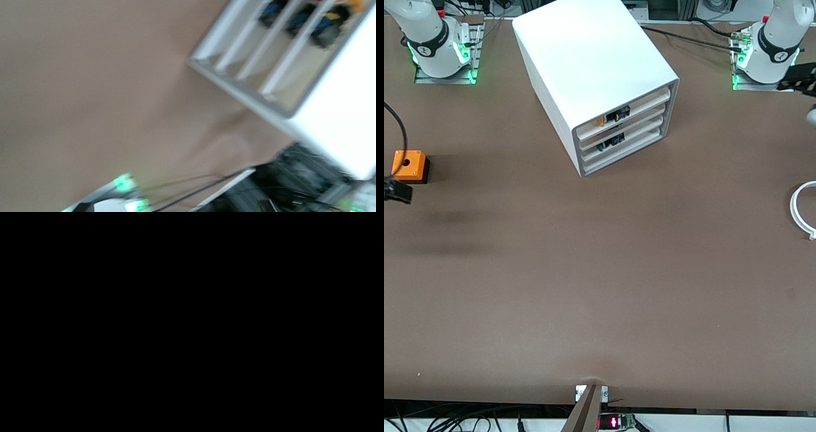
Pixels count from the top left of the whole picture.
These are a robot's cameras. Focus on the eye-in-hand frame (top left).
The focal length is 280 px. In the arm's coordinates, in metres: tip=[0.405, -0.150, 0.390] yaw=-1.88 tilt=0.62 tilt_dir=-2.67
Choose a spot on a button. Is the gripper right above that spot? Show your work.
Button: pixel (337, 12)
Where the gripper would land: (83, 39)
Gap right in the image ≈ 0.331 m
Gap up in the image ≈ 0.048 m
Image right, in the arm's axes = (cos(yaw), sin(yaw)) = (cos(-1.88), sin(-1.88)) = (-0.304, -0.953)
Image up, in the arm's axes = (-sin(yaw), cos(yaw)) = (0.953, -0.304)
Move = gap right · image right + gap up · image up = 0.331 · (-0.304, -0.953) + 0.048 · (0.953, -0.304) = (-0.055, -0.330) m
Target = tip + move = (0.405, -0.150) + (-0.055, -0.330) = (0.350, -0.480) m
Distance to move = √((-0.055)² + (-0.330)²) = 0.335 m
Lined up (within 0.02 m)? 0.335 ≥ 0.02, so no
